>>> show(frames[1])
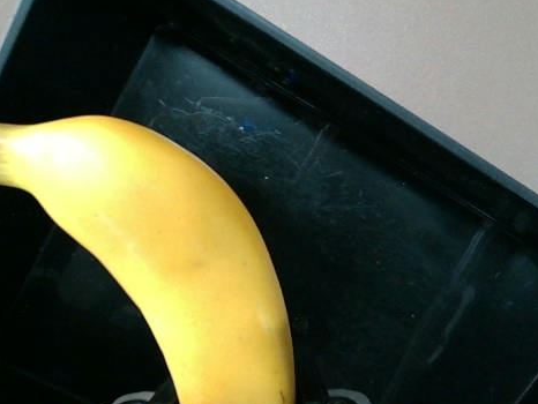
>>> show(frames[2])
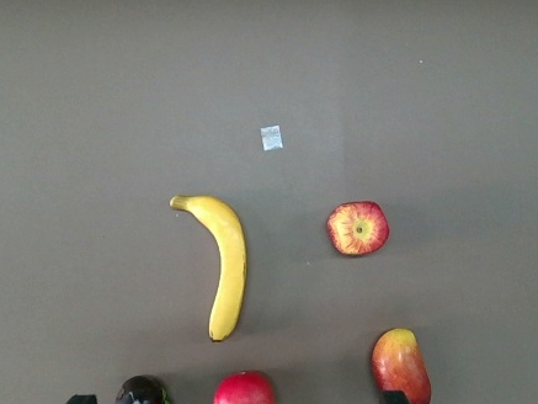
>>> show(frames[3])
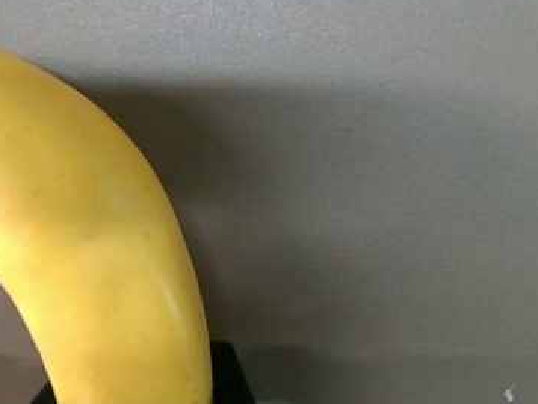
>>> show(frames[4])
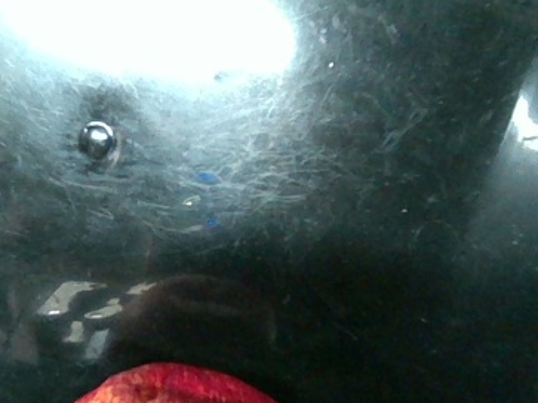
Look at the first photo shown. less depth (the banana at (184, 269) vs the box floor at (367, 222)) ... the banana
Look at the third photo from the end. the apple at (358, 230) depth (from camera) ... 56.2 cm
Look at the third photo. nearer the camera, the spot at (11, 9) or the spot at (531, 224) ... the spot at (11, 9)
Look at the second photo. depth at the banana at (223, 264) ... 59.1 cm
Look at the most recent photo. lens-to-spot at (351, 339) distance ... 16.7 cm
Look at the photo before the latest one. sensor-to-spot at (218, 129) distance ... 13.9 cm
